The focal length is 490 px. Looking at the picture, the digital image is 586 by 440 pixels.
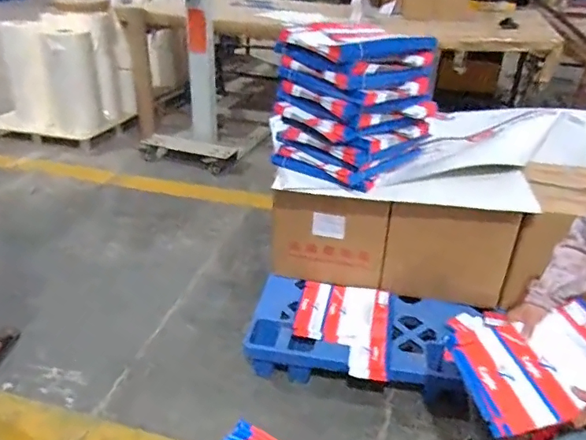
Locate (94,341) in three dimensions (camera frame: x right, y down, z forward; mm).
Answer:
(-890, 541, 2212)

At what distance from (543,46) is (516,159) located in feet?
3.926

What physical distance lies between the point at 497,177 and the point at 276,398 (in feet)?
3.214

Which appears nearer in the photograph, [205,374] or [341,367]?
[341,367]

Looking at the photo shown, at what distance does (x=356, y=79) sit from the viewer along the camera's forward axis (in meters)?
1.306

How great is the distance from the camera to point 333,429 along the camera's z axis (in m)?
1.396

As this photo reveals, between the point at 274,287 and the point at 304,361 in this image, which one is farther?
the point at 274,287

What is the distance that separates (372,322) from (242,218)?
1067mm

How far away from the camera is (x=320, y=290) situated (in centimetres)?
168.6

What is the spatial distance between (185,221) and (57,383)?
1.003 metres

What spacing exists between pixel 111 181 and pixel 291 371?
1678mm

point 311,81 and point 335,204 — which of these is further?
point 335,204

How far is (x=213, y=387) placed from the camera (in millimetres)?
1525

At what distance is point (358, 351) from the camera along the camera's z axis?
4.761 ft

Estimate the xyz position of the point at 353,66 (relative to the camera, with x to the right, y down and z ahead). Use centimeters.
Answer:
(15.8, -40.1, 129.3)

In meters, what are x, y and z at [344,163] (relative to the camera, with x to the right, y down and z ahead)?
(0.152, -0.166, 1.457)

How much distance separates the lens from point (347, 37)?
1376 mm

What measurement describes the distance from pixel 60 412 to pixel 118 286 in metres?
0.911

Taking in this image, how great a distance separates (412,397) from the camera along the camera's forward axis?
1.446 m

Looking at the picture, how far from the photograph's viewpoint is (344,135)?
1.370 meters

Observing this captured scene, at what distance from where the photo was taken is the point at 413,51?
1.364 m
